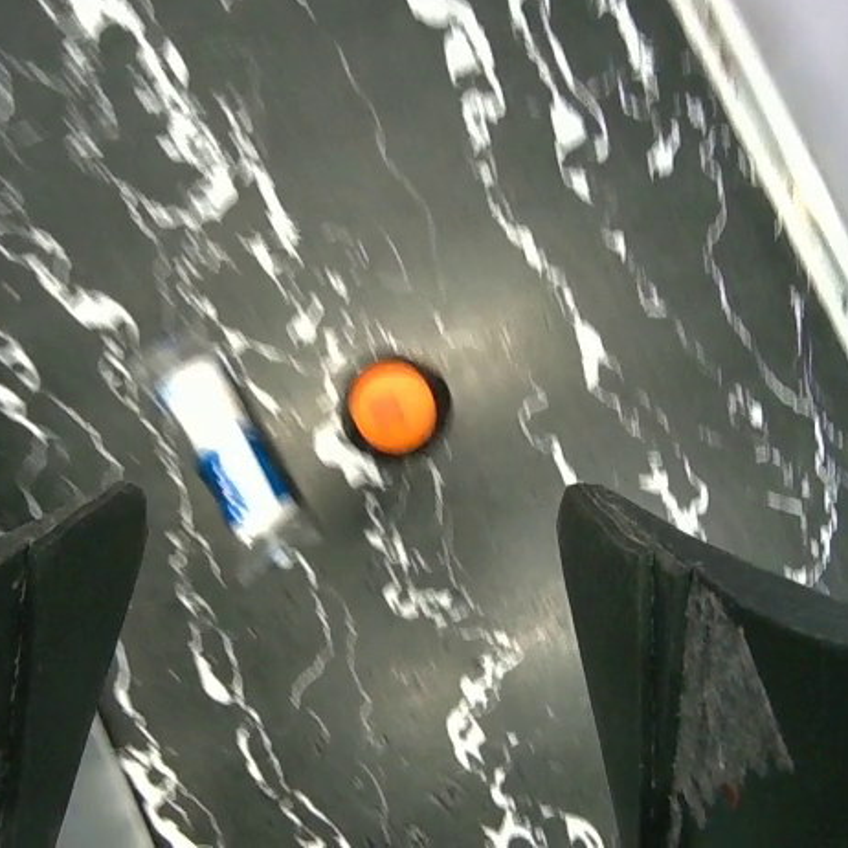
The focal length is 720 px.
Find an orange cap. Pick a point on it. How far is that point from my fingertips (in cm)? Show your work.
Where the fingertips would meet: pixel (351, 495), depth ≈ 14.9 cm
Orange cap: pixel (391, 397), depth ≈ 25.0 cm
Forward = object depth − fingertip depth = 25.0 − 14.9 = 10.1 cm
Right of the fingertips ≈ 0.9 cm
Down from the fingertips ≈ -2.3 cm
Total distance = √(forward² + right² + down²) = √(10.1² + 0.9² + (-2.3)²) = 10.4 cm
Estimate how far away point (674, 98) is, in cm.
34.5
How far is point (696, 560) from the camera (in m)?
0.097
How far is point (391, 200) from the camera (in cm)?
34.9
